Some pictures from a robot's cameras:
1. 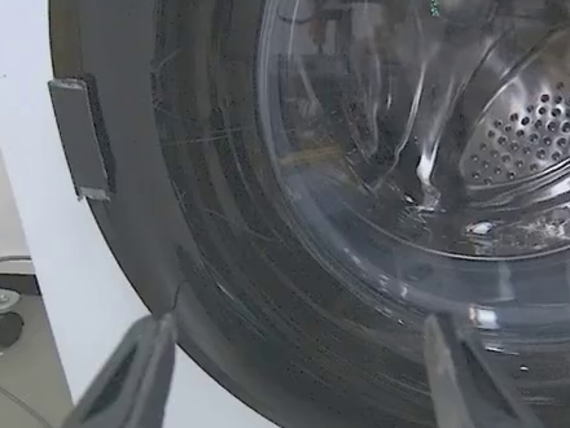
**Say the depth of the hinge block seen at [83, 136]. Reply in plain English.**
The hinge block seen at [83, 136] is at a depth of 32.4cm.

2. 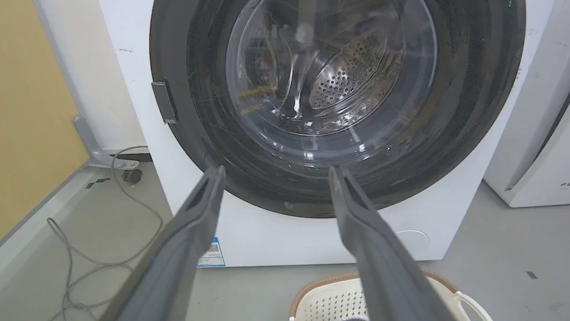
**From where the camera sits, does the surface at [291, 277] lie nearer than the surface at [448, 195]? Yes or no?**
no

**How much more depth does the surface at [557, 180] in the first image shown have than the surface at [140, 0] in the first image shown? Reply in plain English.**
Taking the surface at [140, 0] in the first image shown as the reference, the surface at [557, 180] in the first image shown is farther away by 8.4cm.

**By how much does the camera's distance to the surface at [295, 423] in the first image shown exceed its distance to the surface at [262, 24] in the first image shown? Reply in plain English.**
Along the optical axis, the surface at [295, 423] in the first image shown lies beyond the surface at [262, 24] in the first image shown by 5.8cm.

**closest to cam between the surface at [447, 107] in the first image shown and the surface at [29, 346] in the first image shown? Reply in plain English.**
Weighing the surface at [447, 107] in the first image shown against the surface at [29, 346] in the first image shown for camera distance, the nearer is the surface at [447, 107] in the first image shown.

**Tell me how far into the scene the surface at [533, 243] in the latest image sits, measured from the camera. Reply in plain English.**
The camera sees the surface at [533, 243] in the latest image at a depth of 69.3cm.

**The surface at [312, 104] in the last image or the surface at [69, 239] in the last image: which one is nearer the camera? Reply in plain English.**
Looking at the surface at [312, 104] in the last image and the surface at [69, 239] in the last image, what sits nearer the lens is the surface at [312, 104] in the last image.

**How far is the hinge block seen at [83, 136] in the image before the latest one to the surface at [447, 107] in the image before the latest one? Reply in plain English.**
distance from the hinge block seen at [83, 136] in the image before the latest one to the surface at [447, 107] in the image before the latest one is roughly 20.3cm

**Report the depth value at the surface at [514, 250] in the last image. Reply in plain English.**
Along the camera's viewing axis, the surface at [514, 250] in the last image is 67.8cm out.

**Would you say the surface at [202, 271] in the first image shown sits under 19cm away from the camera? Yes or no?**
no

